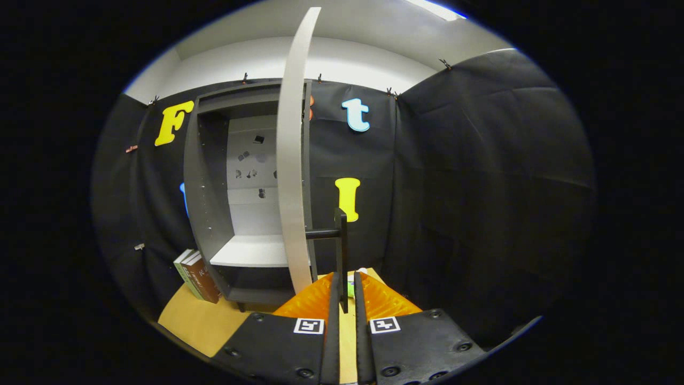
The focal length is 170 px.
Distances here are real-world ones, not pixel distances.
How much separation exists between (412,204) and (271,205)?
0.925m

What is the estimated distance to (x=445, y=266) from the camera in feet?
2.740

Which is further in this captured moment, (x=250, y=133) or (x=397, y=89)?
(x=397, y=89)

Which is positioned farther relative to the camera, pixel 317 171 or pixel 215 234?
pixel 317 171

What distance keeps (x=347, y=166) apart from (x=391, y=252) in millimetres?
821

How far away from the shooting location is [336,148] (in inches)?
42.55

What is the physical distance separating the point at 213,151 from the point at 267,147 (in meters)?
0.243

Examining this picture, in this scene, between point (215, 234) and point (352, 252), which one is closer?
point (215, 234)

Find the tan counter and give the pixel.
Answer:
[197, 321]

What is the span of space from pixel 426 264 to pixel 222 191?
49.24 inches

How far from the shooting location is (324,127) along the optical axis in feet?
3.393

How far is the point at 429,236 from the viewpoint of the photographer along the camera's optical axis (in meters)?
1.004

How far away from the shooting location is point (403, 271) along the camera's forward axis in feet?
4.087

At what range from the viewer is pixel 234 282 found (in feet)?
1.856

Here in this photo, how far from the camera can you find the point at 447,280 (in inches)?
31.66

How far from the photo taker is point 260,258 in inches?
19.19

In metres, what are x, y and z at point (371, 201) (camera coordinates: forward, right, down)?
(1.228, 0.178, 0.014)

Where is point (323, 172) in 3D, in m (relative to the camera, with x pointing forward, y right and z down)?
(1.085, -0.144, -0.192)
